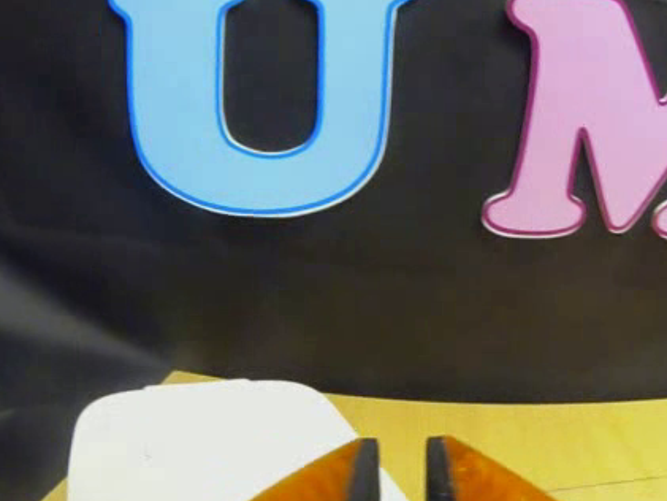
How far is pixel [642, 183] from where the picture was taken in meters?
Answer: roughly 0.479 meters
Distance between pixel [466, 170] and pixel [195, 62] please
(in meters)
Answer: roughly 0.317 meters
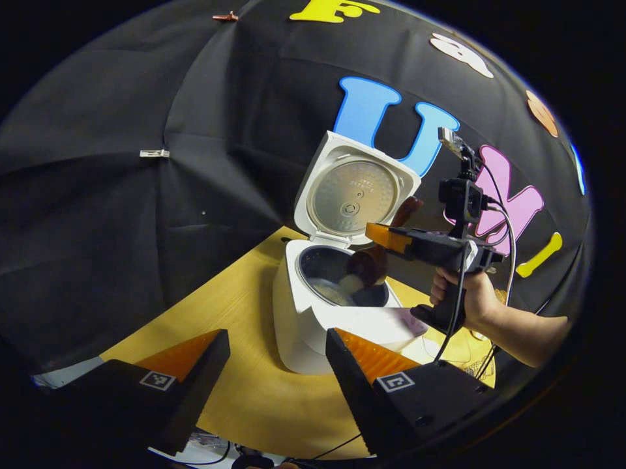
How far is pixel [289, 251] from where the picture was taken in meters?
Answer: roughly 0.411 meters
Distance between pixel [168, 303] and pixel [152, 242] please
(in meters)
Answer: roughly 0.346 meters
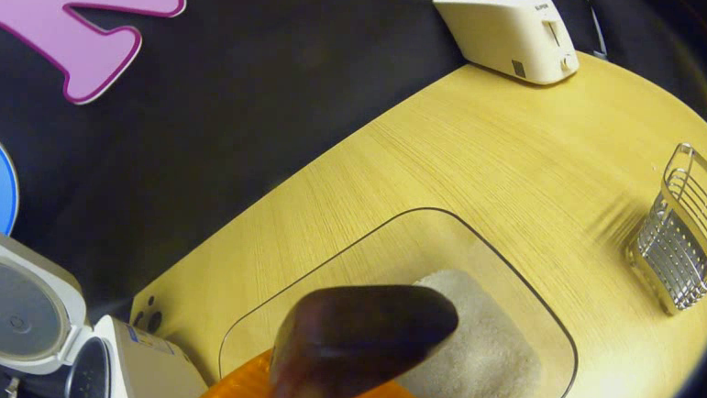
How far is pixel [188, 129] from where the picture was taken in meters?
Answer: roughly 0.331 meters
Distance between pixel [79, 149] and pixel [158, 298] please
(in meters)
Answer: roughly 0.376 meters
